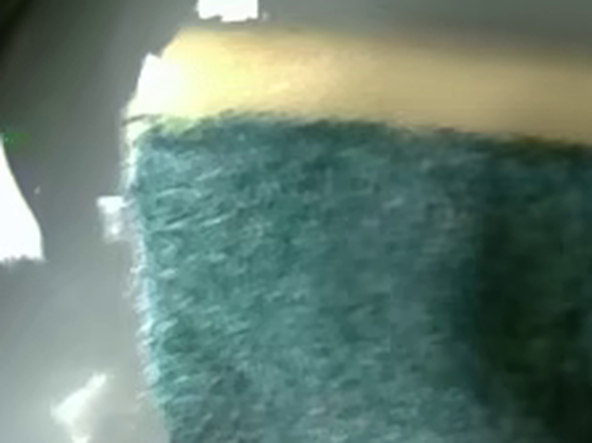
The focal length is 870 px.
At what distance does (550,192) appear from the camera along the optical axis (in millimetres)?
67

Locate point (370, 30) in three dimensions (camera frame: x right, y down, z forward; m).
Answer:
(0.008, -0.021, 0.092)

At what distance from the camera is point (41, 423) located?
12.0 centimetres

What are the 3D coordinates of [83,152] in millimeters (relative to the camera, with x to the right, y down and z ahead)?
(-24, -8, 103)

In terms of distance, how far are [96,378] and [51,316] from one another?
1.0 centimetres

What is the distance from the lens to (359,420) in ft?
0.261

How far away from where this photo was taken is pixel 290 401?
0.263ft

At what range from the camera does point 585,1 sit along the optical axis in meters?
0.087

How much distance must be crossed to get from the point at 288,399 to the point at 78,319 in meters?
0.042

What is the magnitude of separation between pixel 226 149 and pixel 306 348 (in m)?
0.020

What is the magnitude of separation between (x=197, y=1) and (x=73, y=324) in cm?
4.5

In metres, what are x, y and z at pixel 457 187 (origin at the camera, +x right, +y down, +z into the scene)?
(0.013, -0.003, 0.068)

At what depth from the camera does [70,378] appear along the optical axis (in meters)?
0.117

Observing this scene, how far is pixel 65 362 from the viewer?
0.116 m

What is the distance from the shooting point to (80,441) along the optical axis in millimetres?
121

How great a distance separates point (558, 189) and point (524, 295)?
10mm

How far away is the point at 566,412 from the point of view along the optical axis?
7.6 centimetres
